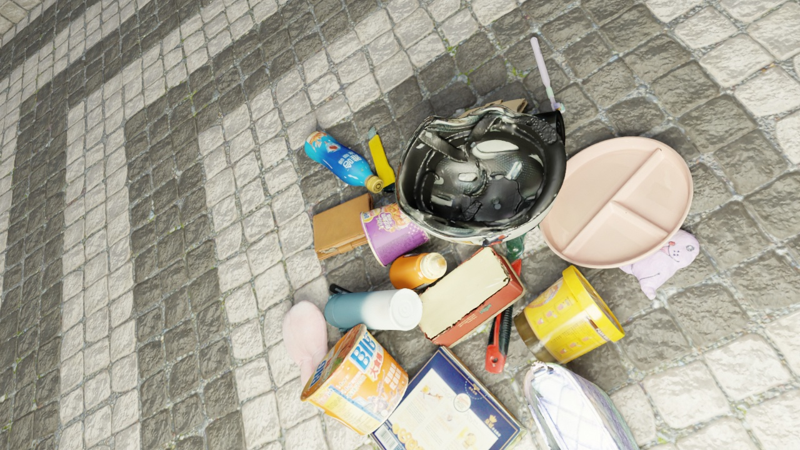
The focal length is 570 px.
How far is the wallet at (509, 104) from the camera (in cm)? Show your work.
Edge pixels: (457, 116), (524, 110)
Actual size parallel to the image plane ≈ 12.4 cm
Size in pixels = √((524 - 457)² + (116 - 110)²) = 67 px
Distance from the camera = focal length × actual size / size in pixels = 570 × 12.4 / 67 = 105.5 cm
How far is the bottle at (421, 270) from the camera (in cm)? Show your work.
Edge pixels: (389, 275), (447, 267)
Actual size parallel to the image plane ≈ 9.7 cm
Size in pixels = √((447 - 389)² + (275 - 267)²) = 59 px
Distance from the camera = focal length × actual size / size in pixels = 570 × 9.7 / 59 = 93.7 cm
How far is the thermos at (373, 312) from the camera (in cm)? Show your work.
Edge pixels: (324, 309), (422, 309)
Actual size parallel to the image plane ≈ 16.5 cm
Size in pixels = 422 - 324 = 98 px
Distance from the camera = focal length × actual size / size in pixels = 570 × 16.5 / 98 = 96.0 cm
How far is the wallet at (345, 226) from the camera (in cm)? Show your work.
Edge pixels: (313, 233), (372, 207)
Actual size parallel to the image plane ≈ 12.6 cm
Size in pixels = √((372 - 313)² + (233 - 207)²) = 64 px
Distance from the camera = focal length × actual size / size in pixels = 570 × 12.6 / 64 = 112.2 cm
